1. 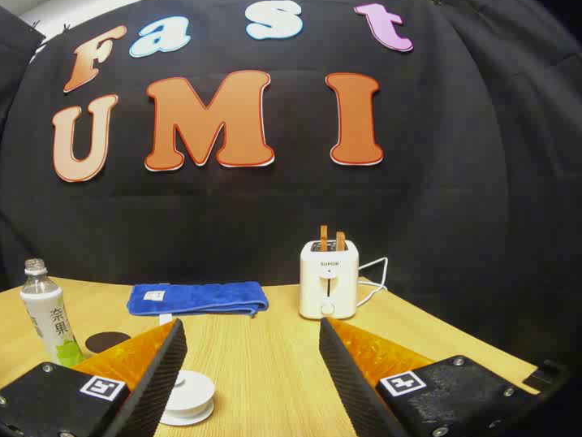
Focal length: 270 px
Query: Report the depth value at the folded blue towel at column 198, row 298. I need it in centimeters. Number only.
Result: 58.2
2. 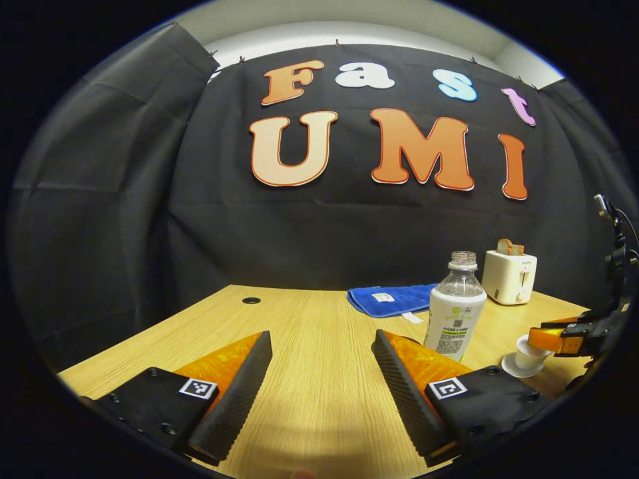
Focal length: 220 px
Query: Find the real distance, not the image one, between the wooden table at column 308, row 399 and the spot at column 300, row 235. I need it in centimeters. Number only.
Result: 57.2
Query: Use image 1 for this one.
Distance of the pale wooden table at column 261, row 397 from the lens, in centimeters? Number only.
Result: 25.8
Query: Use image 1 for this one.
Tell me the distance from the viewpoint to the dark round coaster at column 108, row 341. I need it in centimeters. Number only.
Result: 34.1
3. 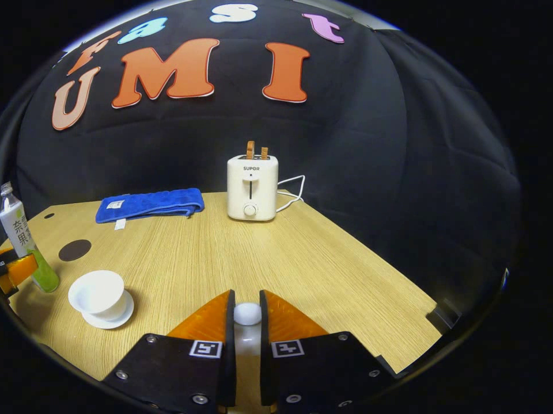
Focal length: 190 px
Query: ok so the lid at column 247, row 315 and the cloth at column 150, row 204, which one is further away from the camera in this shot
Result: cloth
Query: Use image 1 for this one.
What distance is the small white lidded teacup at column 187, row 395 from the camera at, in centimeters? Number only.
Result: 19.4
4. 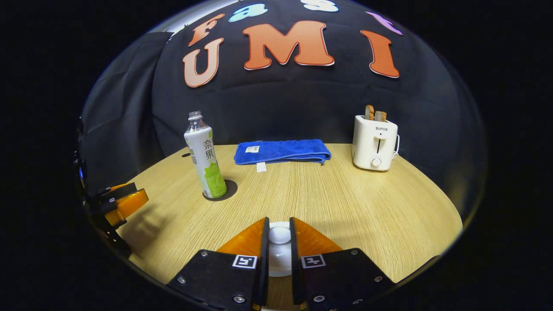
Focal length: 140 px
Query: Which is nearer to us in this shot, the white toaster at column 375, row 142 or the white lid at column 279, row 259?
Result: white lid
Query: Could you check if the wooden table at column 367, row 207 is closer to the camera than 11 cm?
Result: No.
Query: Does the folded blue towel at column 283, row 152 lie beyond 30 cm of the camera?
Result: Yes.
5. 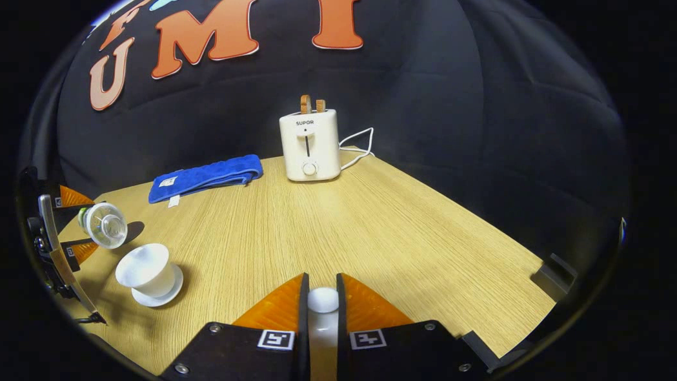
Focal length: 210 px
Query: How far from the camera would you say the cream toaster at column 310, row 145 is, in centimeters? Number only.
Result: 43.1
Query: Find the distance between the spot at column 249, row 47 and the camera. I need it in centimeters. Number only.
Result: 43.7
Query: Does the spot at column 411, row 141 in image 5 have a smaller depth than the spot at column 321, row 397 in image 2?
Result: No.
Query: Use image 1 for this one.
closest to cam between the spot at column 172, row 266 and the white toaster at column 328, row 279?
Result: white toaster at column 328, row 279
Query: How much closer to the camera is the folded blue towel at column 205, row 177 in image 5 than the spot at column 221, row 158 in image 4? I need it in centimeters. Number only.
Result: 7.5
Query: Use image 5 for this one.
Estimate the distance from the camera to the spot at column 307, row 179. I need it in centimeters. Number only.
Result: 46.3
